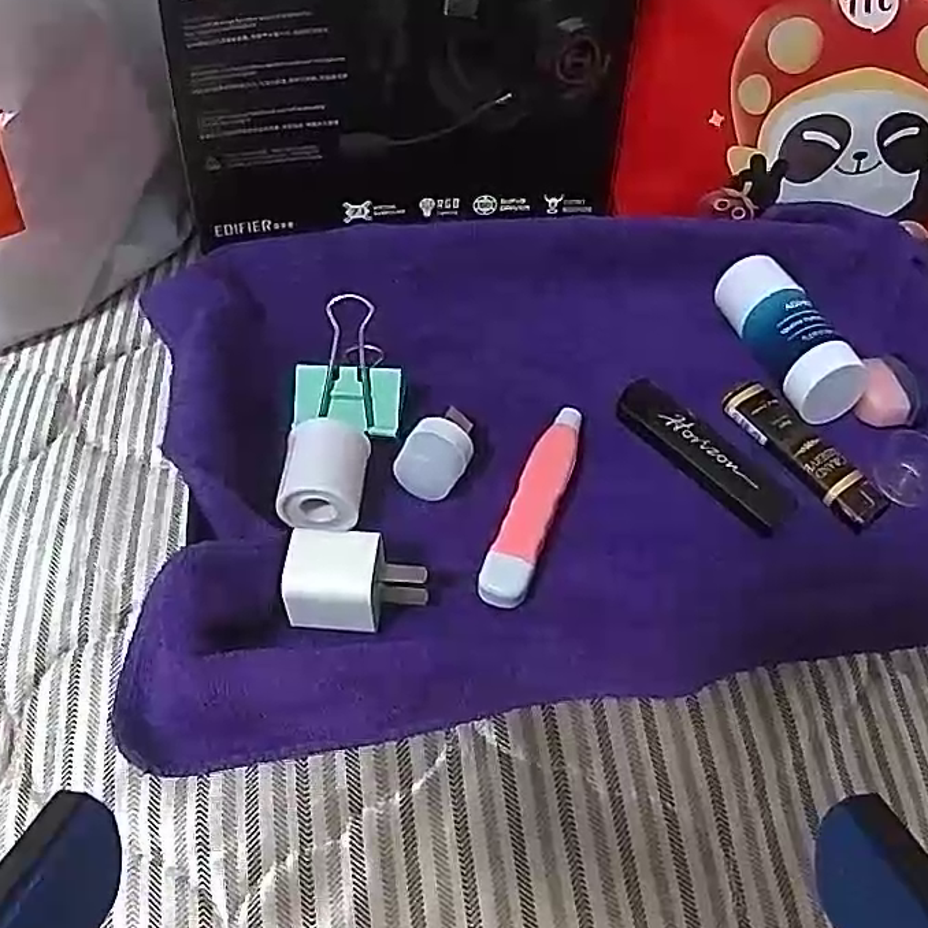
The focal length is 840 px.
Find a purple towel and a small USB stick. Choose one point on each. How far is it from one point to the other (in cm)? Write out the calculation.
Purple towel: pixel (593, 652), depth ≈ 23.9 cm
Small USB stick: pixel (435, 456), depth ≈ 29.3 cm
Gap in the image plane ≈ 7.9 cm
Depth gap = 29.3 − 23.9 = 5.4 cm
Distance = √(gap in the image plane² + depth gap²) = √(7.9² + 5.4²) = 9.6 cm
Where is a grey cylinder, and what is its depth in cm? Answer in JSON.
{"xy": [322, 474], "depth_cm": 27.7}
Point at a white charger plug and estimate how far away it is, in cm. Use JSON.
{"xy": [340, 579], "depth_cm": 25.4}
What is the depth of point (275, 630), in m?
0.265
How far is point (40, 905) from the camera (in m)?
0.082
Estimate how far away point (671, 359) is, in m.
0.350
